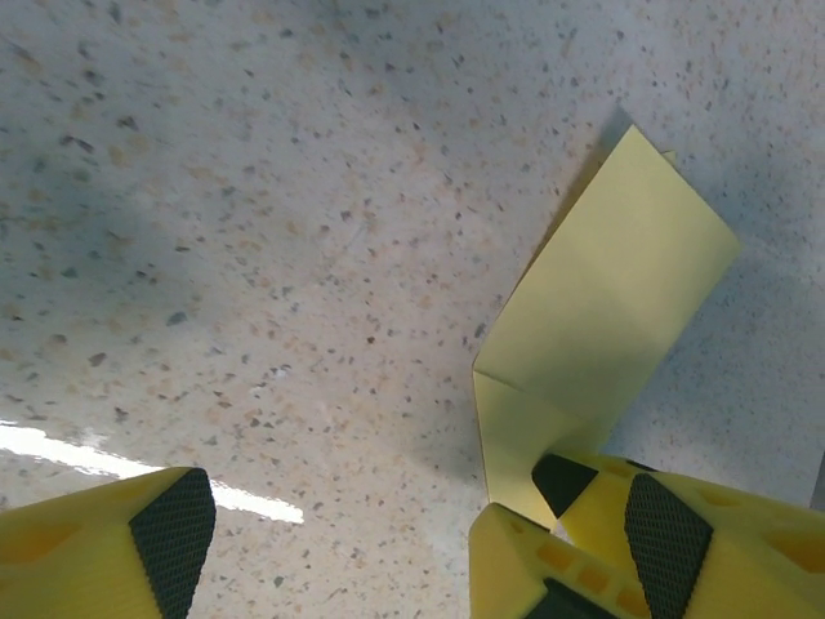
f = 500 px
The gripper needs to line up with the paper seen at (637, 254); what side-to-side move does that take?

right: 8.8 cm

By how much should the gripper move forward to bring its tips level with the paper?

12.5 cm

